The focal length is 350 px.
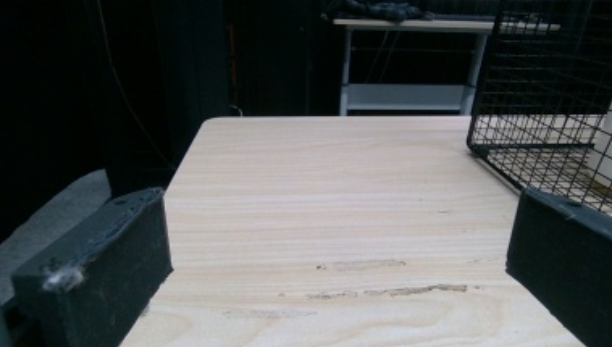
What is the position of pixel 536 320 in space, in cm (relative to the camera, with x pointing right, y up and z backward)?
(12.2, -7.8, -18.3)

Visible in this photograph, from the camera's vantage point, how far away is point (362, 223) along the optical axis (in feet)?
0.861

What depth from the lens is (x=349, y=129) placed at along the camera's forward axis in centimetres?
44.7

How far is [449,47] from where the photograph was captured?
1831 millimetres

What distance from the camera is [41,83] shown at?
1.331 meters

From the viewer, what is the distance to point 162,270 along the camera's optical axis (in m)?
0.078

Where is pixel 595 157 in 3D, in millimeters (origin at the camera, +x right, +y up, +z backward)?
(312, 17, -374)

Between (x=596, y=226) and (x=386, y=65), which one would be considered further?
(x=386, y=65)

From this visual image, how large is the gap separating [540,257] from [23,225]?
1.652 m

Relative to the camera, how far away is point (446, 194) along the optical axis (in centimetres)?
30.5

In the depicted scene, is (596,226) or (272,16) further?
(272,16)

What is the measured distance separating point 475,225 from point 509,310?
8.5 centimetres

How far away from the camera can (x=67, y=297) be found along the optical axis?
4.9 centimetres

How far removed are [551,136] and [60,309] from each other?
20.51 inches

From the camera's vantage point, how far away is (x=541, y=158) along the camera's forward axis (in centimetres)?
37.3

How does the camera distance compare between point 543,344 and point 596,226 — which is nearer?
point 596,226

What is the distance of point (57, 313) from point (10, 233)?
5.076 feet

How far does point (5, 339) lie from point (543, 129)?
1.814 feet

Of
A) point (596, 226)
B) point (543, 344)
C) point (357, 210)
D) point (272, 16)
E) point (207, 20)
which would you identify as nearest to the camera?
point (596, 226)

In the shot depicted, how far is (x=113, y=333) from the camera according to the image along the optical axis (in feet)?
0.197

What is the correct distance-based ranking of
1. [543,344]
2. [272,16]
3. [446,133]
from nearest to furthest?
1. [543,344]
2. [446,133]
3. [272,16]

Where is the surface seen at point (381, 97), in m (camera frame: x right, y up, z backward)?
(0.357, 0.357, -1.653)

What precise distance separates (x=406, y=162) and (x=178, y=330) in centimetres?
26.8
